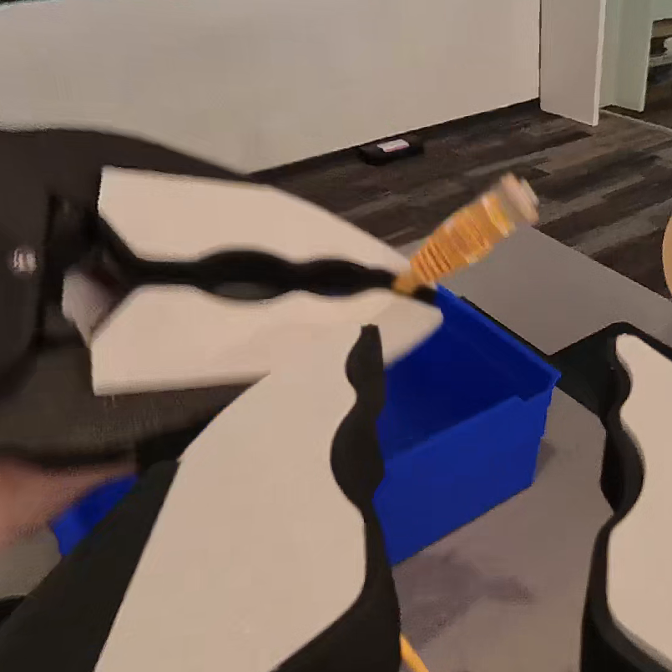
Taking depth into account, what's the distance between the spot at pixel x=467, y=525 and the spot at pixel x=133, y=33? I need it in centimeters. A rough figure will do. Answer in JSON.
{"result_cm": 266}

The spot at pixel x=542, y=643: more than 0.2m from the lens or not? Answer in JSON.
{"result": true}

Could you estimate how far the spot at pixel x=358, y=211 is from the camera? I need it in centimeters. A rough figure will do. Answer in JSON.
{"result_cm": 274}

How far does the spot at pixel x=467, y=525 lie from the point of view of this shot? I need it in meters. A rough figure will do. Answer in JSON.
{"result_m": 0.44}

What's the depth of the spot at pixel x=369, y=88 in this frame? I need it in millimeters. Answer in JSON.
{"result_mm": 3144}

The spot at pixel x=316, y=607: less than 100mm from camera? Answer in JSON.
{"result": true}

